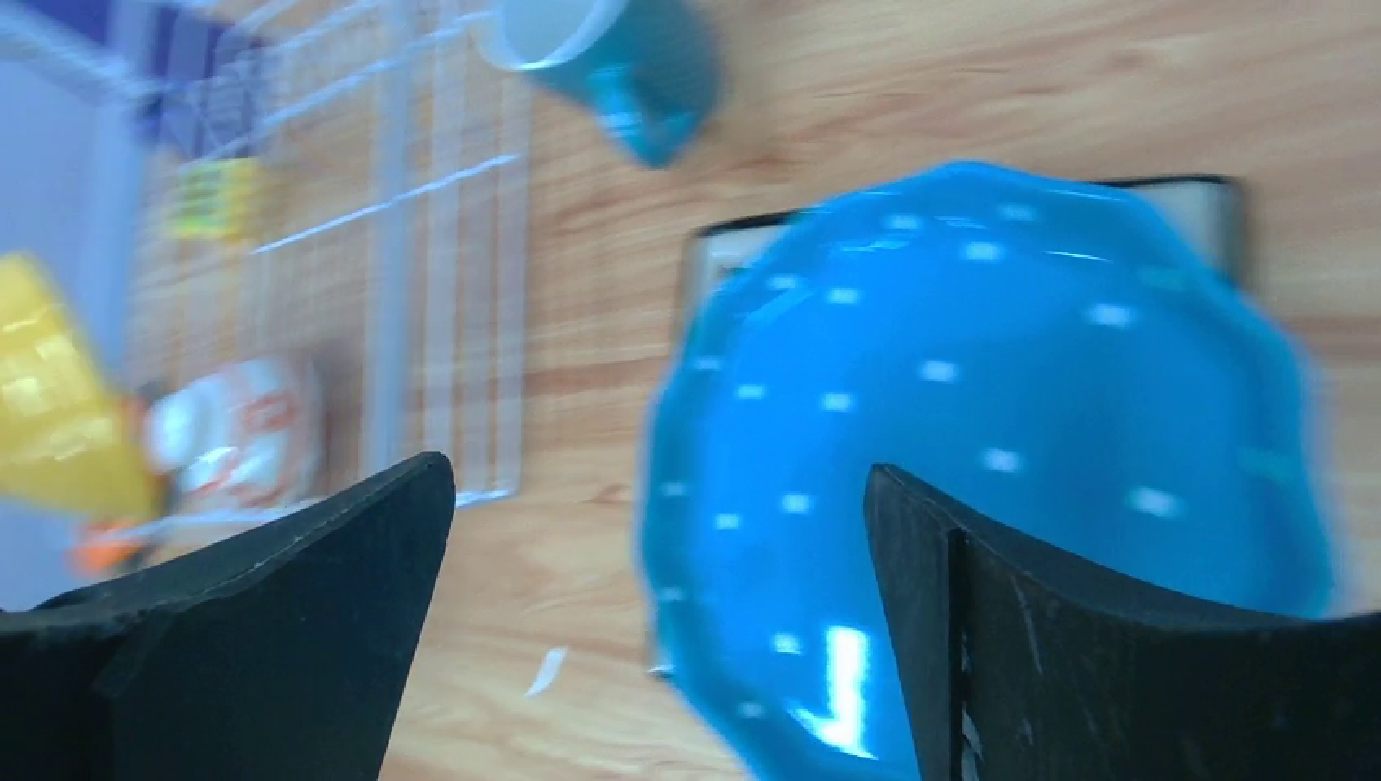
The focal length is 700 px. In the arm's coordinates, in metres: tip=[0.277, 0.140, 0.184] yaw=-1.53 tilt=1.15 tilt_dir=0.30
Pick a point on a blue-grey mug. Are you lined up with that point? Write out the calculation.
Blue-grey mug: at (621, 56)
Going straight down, the gripper lands at: (820, 491)
Error right in the picture ≈ -0.070 m
Error up in the picture ≈ 0.178 m
Picture right, in the arm's axes = (cos(yaw), sin(yaw)) = (cos(-1.53), sin(-1.53)) = (0.041, -0.999)
Picture up, in the arm's axes = (-sin(yaw), cos(yaw)) = (0.999, 0.041)
Move = error right × picture right + error up × picture up = -0.070 × (0.041, -0.999) + 0.178 × (0.999, 0.041) = (0.175, 0.077) m
Target = tip + move = (0.277, 0.140) + (0.175, 0.077) = (0.452, 0.217) m
Distance to move = √(0.175² + 0.077²) = 0.191 m
Lined up (within 0.02 m)? 0.191 ≥ 0.02, so no
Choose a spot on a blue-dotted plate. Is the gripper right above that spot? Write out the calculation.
Blue-dotted plate: at (981, 332)
Going straight down, the gripper lands at: (820, 491)
Error right in the picture ≈ 0.054 m
Error up in the picture ≈ 0.045 m
Picture right, in the arm's axes = (cos(yaw), sin(yaw)) = (cos(-1.53), sin(-1.53)) = (0.041, -0.999)
Picture up, in the arm's axes = (-sin(yaw), cos(yaw)) = (0.999, 0.041)
Move = error right × picture right + error up × picture up = 0.054 × (0.041, -0.999) + 0.045 × (0.999, 0.041) = (0.047, -0.052) m
Target = tip + move = (0.277, 0.140) + (0.047, -0.052) = (0.324, 0.088) m
Distance to move = √(0.047² + (-0.052)²) = 0.070 m
Lined up (within 0.02 m)? 0.070 ≥ 0.02, so no
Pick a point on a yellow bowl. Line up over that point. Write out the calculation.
Yellow bowl: at (74, 467)
Going straight down, the gripper lands at: (820, 491)
Error right in the picture ≈ -0.256 m
Error up in the picture ≈ 0.011 m
Picture right, in the arm's axes = (cos(yaw), sin(yaw)) = (cos(-1.53), sin(-1.53)) = (0.041, -0.999)
Picture up, in the arm's axes = (-sin(yaw), cos(yaw)) = (0.999, 0.041)
Move = error right × picture right + error up × picture up = -0.256 × (0.041, -0.999) + 0.011 × (0.999, 0.041) = (0.000, 0.256) m
Target = tip + move = (0.277, 0.140) + (0.000, 0.256) = (0.277, 0.396) m
Distance to move = √(0.000² + 0.256²) = 0.256 m
Already lined up (within 0.02 m)? 0.256 ≥ 0.02, so no
